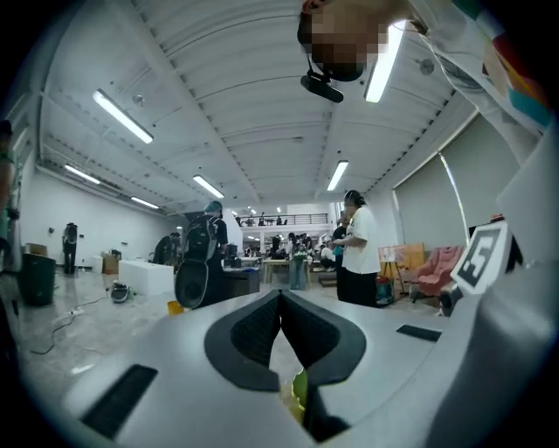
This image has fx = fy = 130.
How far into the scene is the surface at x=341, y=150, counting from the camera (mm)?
2222 mm.
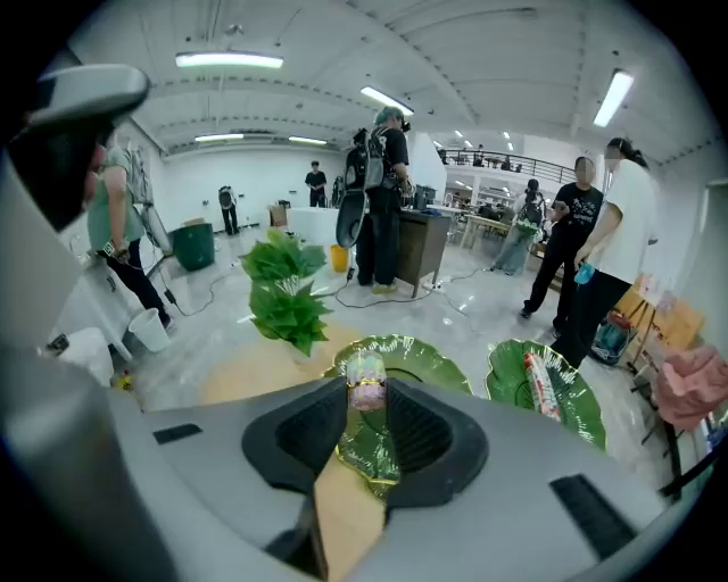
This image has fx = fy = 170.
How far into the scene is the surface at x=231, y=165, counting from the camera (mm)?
3322 mm.
